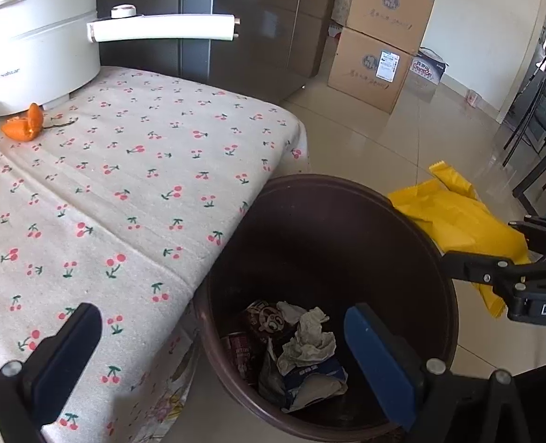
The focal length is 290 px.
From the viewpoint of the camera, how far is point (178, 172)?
0.768 feet

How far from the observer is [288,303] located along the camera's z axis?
488 millimetres

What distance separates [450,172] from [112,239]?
27.6 centimetres

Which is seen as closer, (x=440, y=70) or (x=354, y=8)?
(x=354, y=8)

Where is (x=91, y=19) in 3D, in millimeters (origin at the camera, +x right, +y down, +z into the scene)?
(-233, -286, 265)

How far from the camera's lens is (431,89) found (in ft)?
5.798

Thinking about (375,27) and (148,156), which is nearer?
(148,156)

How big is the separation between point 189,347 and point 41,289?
15.0 cm

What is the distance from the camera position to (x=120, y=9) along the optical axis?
0.266 metres

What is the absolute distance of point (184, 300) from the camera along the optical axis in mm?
166

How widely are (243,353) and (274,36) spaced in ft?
2.292

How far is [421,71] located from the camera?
1858 mm

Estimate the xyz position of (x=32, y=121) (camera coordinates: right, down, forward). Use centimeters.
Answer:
(-25.4, -11.3, 21.9)

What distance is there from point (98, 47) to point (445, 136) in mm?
1447

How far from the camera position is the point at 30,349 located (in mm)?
112

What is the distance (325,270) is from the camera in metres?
0.412

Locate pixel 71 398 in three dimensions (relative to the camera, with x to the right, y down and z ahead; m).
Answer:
(-0.103, 0.097, 0.105)

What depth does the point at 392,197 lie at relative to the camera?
0.677ft

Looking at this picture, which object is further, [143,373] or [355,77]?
[355,77]

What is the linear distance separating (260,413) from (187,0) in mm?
560

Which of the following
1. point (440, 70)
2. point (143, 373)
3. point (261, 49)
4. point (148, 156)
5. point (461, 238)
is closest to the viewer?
point (143, 373)

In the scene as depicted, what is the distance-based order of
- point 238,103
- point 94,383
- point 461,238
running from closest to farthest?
point 94,383 < point 461,238 < point 238,103

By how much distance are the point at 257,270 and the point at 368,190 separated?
0.632 feet
